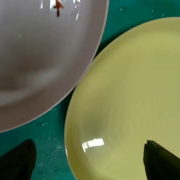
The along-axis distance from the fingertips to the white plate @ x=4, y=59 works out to 2 in.
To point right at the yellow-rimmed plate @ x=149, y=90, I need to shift 2 in right and 0 in up.
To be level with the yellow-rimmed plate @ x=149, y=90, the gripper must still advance 3 in.
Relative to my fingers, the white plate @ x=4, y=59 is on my left.
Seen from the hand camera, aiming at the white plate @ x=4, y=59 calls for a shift up.
